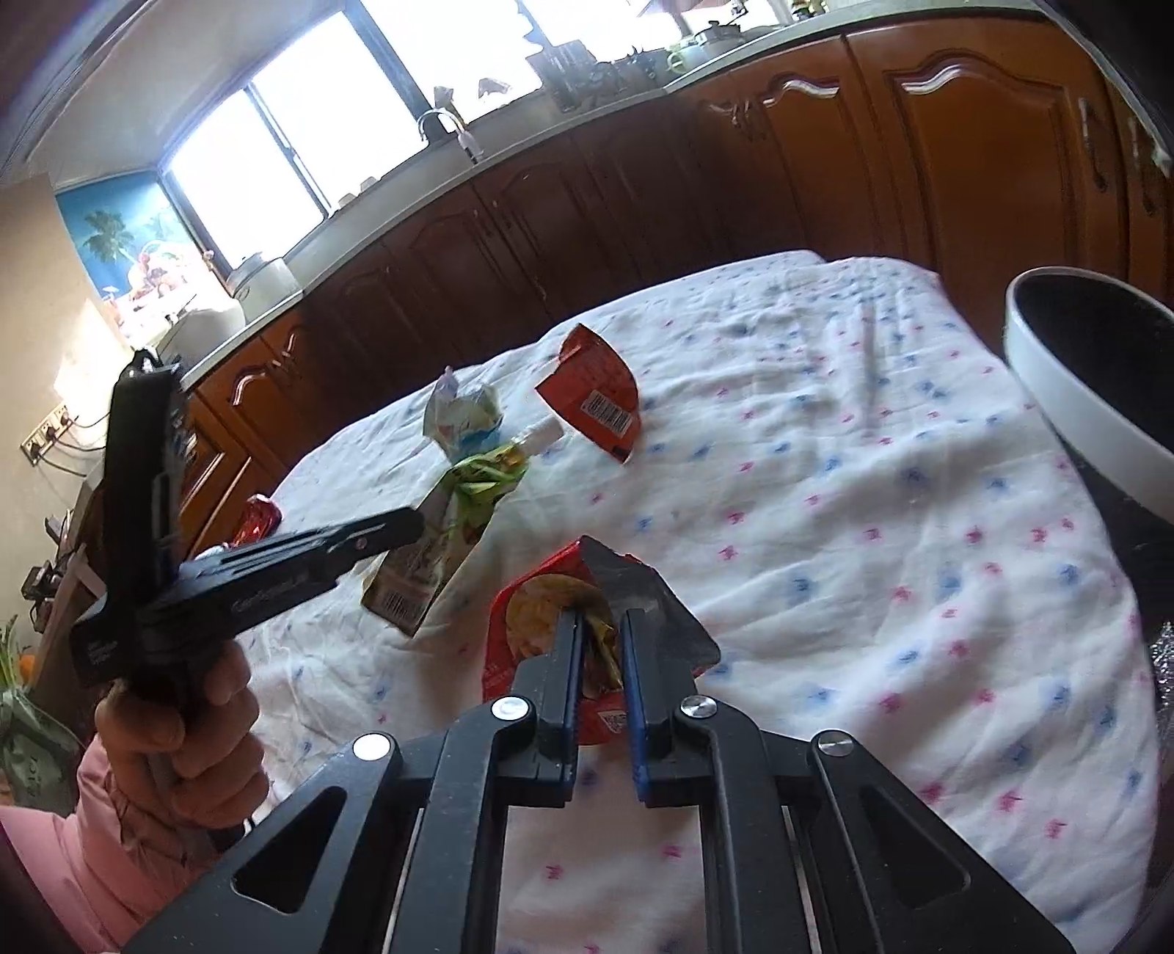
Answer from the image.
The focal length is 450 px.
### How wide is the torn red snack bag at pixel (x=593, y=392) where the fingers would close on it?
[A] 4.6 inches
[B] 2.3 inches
[B]

